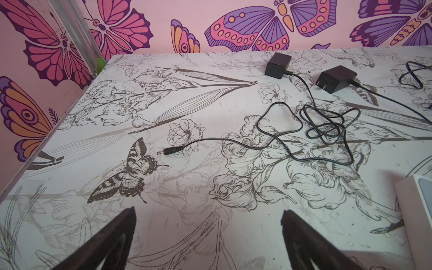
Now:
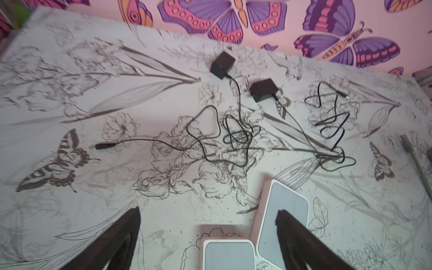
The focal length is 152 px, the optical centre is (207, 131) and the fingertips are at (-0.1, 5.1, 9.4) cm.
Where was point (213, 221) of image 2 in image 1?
[337, 244]
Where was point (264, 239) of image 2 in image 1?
out of view
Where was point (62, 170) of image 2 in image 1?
[131, 178]
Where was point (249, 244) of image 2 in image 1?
out of view
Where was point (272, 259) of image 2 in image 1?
out of view
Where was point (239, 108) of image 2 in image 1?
[313, 101]
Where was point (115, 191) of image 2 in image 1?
[189, 201]
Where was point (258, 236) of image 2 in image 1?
out of view
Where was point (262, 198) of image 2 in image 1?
[405, 207]
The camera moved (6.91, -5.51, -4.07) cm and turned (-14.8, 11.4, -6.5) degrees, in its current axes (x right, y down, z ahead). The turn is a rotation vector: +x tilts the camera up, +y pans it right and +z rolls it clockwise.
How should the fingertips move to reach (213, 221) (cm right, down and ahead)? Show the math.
Match in image 1: (337, 244)
Lens distortion: small
With the camera's turn undone = (337, 244) rotated by (14.8, -11.4, 6.5) degrees = (271, 192)
Parallax in x = 271 − 213 = 58 px
Pixels from centre = 271 − 207 = 64 px
Depth = (focal length × move right − pixels from centre × move ahead) ÷ parallax = (152 × 6.91 − 64 × (-4.07)) ÷ 58 = (1050.32 − (-260.48)) ÷ 58 = 1310.8 ÷ 58 = 22.6 cm
Right of the camera ≈ 0.9 cm
Down from the camera ≈ 12.4 cm
Offset = (right, down, depth) − fingertips = (0.9, 12.4, 22.6) − (-0.1, 5.1, 9.4) = (1.0, 7.3, 13.2) cm
Would the fingertips close on that exact spot? no
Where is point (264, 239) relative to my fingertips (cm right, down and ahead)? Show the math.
Match in image 1: out of view, so can't triangulate
Estimated depth ≈ 20.7 cm
Right of the camera ≈ 7.8 cm
Down from the camera ≈ 13.8 cm
Offset = (right, down, depth) − fingertips = (7.8, 13.8, 20.7) − (-0.1, 5.1, 9.4) = (7.9, 8.7, 11.3) cm
Would the fingertips close on that exact spot? no
